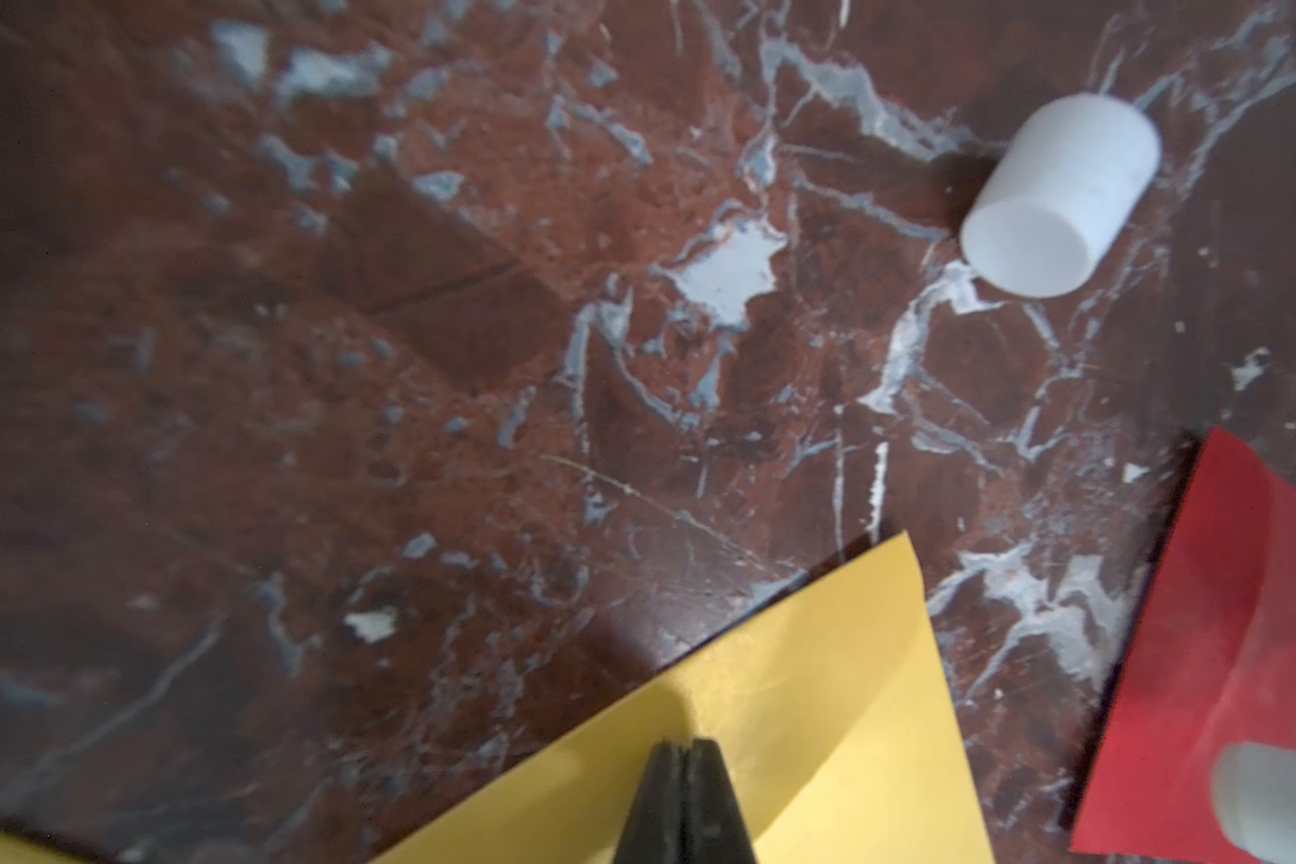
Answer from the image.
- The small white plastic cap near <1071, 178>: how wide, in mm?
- 23 mm
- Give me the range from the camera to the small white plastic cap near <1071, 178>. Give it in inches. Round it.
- 3 in
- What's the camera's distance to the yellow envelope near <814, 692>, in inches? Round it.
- 4 in
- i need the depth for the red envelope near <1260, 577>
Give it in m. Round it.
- 0.14 m
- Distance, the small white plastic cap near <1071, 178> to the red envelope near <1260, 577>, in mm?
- 131 mm
